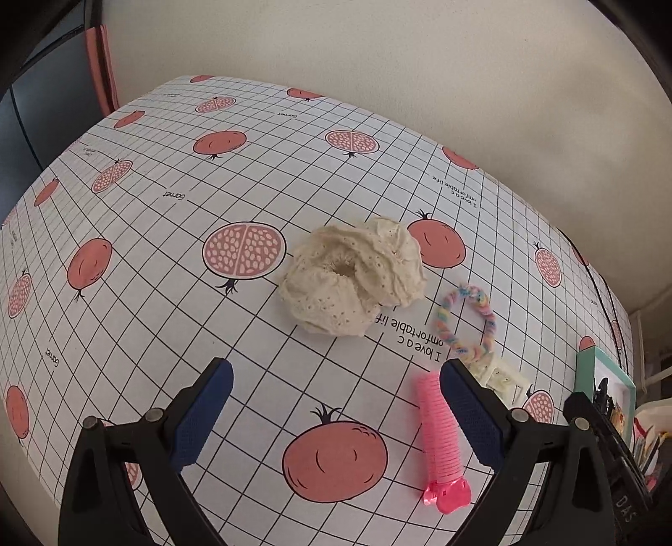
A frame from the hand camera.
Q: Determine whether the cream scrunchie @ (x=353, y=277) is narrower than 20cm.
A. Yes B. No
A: A
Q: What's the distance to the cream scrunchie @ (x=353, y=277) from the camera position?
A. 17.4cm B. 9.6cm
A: A
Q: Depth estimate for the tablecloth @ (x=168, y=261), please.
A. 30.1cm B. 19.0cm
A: B
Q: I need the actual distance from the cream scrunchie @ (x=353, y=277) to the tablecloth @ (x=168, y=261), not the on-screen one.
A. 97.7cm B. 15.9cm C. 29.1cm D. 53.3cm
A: B
